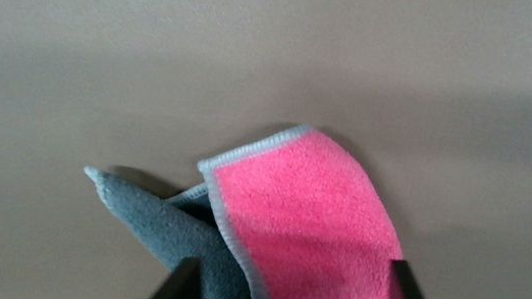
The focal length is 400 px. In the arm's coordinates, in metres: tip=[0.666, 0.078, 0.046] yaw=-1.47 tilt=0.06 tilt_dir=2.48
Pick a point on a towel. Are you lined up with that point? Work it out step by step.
Towel: pixel (303, 232)
Spot straight below the gripper: (298, 274)
Error right in the image ≈ 0.000 m
Error up in the image ≈ 0.011 m
Image right, in the arm's axes = (cos(yaw), sin(yaw)) = (cos(-1.47), sin(-1.47)) = (0.101, -0.995)
Image up, in the arm's axes = (-sin(yaw), cos(yaw)) = (0.995, 0.101)
Move = error right × image right + error up × image up = 0.000 × (0.101, -0.995) + 0.011 × (0.995, 0.101) = (0.011, 0.001) m
New position = tip + move = (0.666, 0.078) + (0.011, 0.001) = (0.677, 0.079) m
Distance to move = √(0.011² + 0.001²) = 0.011 m
Lined up (within 0.02 m)? 0.011 < 0.02, so yes
